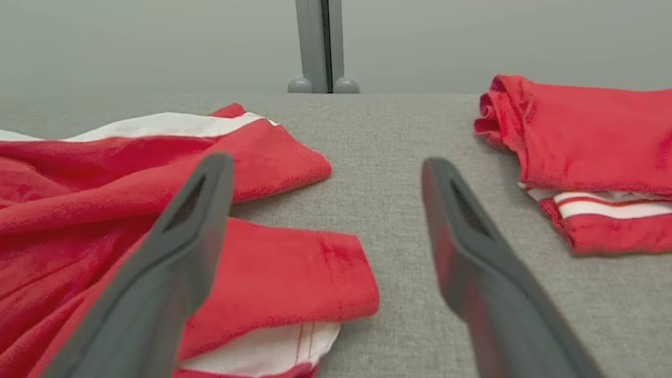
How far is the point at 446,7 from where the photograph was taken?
0.640 m

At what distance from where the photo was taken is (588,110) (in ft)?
1.045

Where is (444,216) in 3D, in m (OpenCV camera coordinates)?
(0.020, 0.005, 0.091)

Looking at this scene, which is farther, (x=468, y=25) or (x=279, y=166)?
(x=468, y=25)

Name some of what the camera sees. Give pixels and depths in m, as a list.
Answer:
- garment (2, 238): 0.194 m

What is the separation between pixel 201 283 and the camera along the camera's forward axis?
8.8 centimetres

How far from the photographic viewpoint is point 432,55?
687 millimetres

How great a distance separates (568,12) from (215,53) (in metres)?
0.505

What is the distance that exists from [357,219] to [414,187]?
0.155ft

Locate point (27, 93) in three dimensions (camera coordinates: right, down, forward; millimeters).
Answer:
(-531, -164, 805)

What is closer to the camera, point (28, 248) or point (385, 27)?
point (28, 248)

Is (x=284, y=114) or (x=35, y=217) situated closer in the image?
(x=35, y=217)

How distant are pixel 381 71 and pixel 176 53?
0.318m

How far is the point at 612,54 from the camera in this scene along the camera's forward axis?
652 mm

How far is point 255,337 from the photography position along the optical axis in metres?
0.207

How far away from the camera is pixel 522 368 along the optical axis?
0.067 m

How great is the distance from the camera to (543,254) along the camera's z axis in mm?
255

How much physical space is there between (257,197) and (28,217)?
12.7 cm
